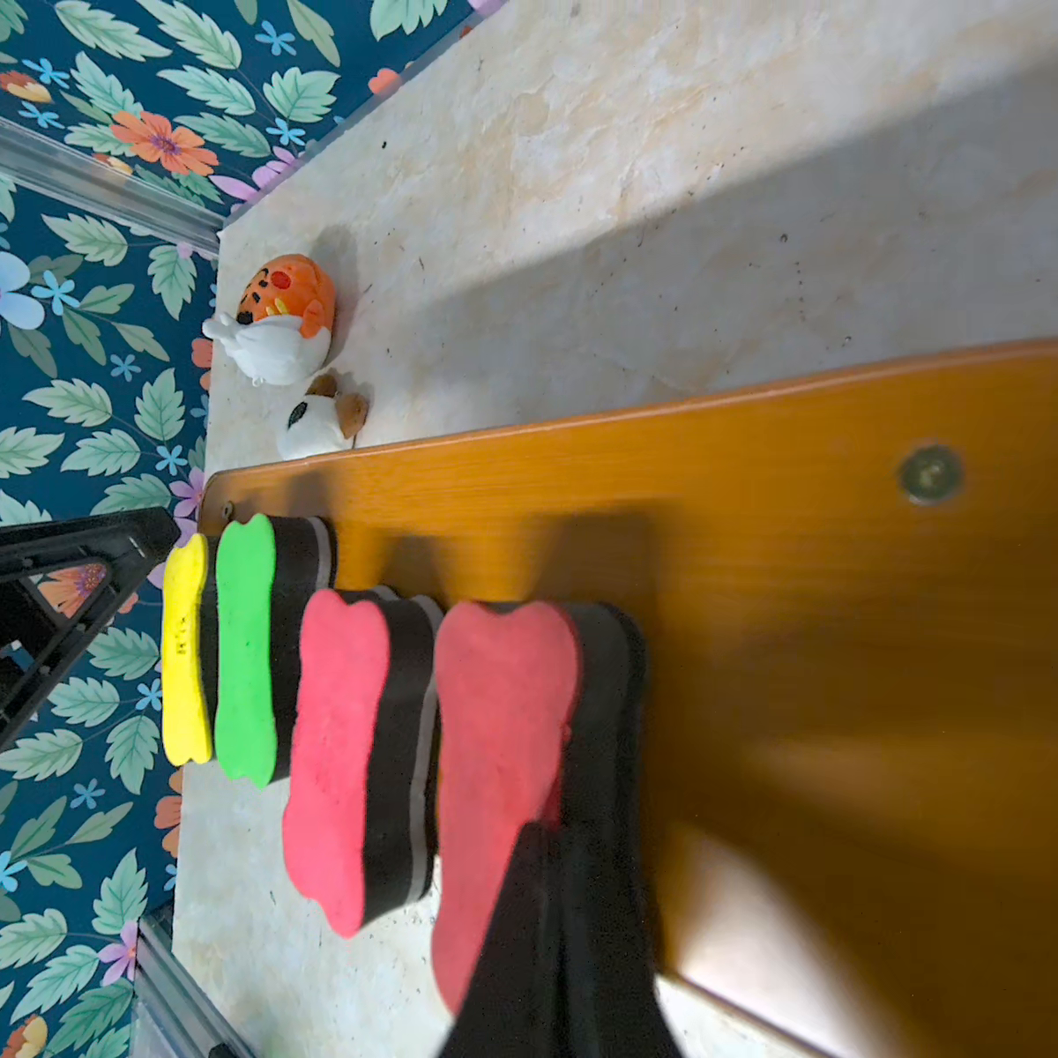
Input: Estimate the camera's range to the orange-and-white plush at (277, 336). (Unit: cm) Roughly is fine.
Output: 43 cm
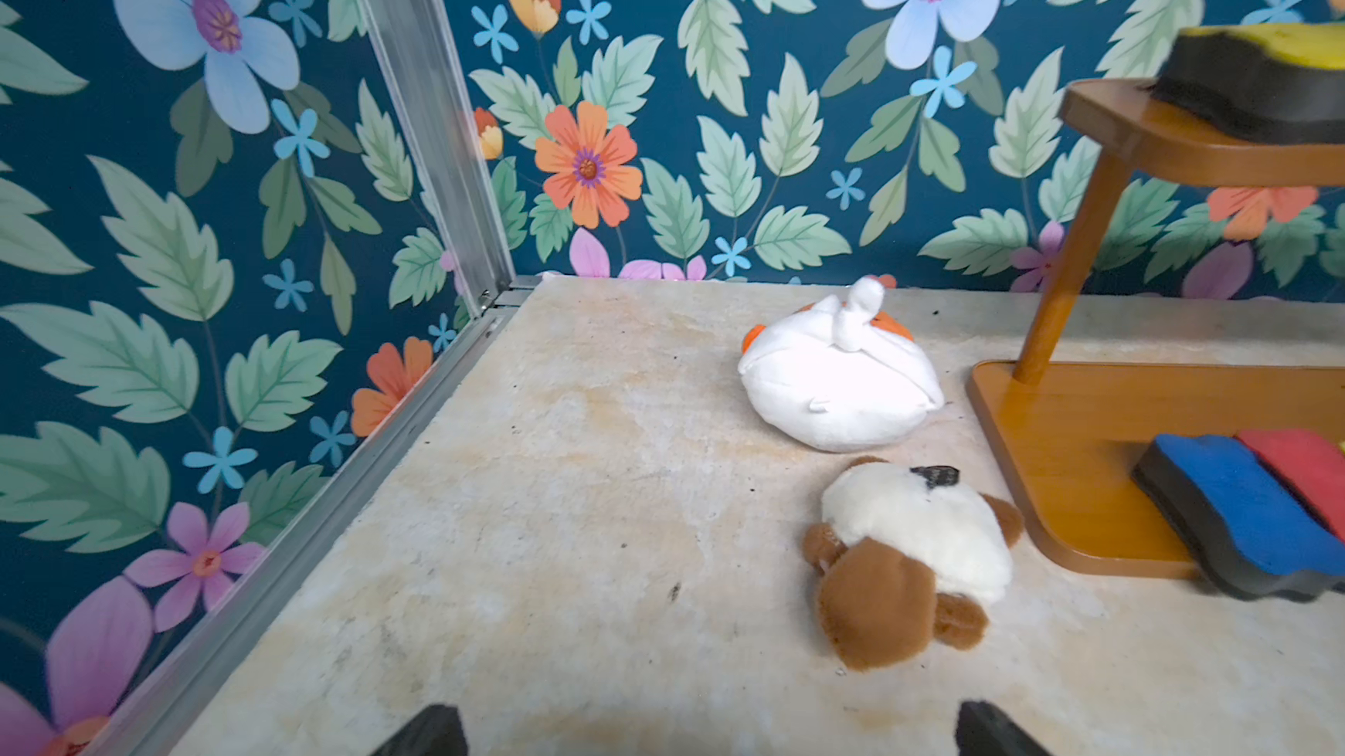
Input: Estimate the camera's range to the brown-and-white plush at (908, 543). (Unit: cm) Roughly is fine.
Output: 20 cm
